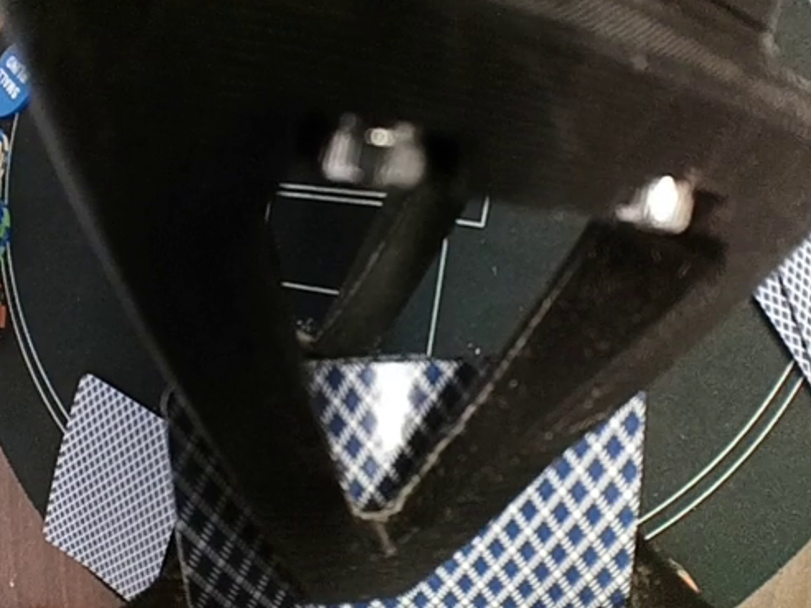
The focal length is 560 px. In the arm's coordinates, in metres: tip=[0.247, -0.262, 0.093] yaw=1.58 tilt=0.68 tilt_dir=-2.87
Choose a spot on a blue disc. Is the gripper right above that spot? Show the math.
Blue disc: at (10, 79)
Spot straight below the gripper: (421, 523)
Offset right in the image ~ -0.242 m
Offset up in the image ~ 0.165 m
Image right, in the arm's axes = (cos(yaw), sin(yaw)) = (cos(1.58), sin(1.58)) = (-0.009, 1.000)
Image up, in the arm's axes = (-sin(yaw), cos(yaw)) = (-1.000, -0.009)
Move = offset right * image right + offset up * image up = -0.242 * (-0.009, 1.000) + 0.165 * (-1.000, -0.009) = (-0.163, -0.243) m
Target = tip + move = (0.247, -0.262) + (-0.163, -0.243) = (0.084, -0.505) m
Length of the move = sqrt((-0.163)**2 + (-0.243)**2) = 0.293 m
Lined up (within 0.02 m)? 0.293 >= 0.02, so no
